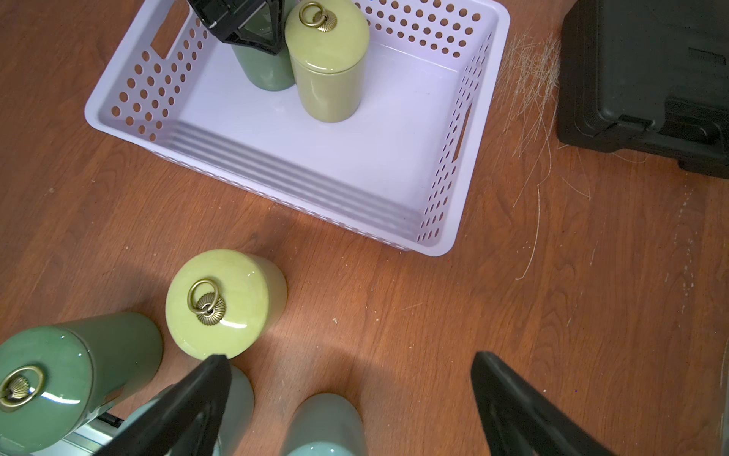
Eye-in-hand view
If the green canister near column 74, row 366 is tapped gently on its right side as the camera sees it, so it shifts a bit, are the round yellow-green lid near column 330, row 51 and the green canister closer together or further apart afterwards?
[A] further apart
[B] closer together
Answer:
[A]
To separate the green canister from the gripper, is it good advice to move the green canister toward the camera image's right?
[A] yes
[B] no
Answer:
[B]
